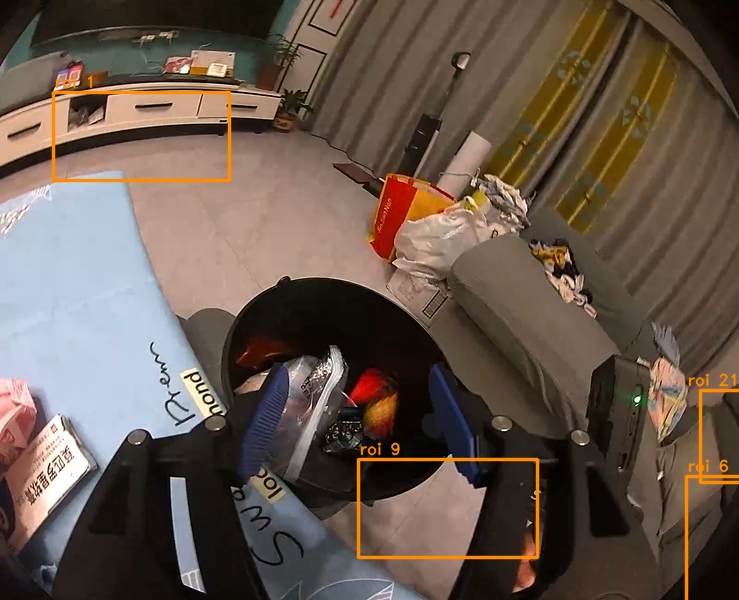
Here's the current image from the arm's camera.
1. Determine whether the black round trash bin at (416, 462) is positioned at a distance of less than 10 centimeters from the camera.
No
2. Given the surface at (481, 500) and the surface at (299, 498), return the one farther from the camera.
surface at (481, 500)
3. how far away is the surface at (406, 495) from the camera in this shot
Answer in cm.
55.0
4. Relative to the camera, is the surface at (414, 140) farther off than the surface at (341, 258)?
Yes
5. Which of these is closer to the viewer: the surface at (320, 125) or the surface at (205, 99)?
surface at (205, 99)
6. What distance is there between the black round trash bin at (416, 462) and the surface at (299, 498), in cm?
10.6
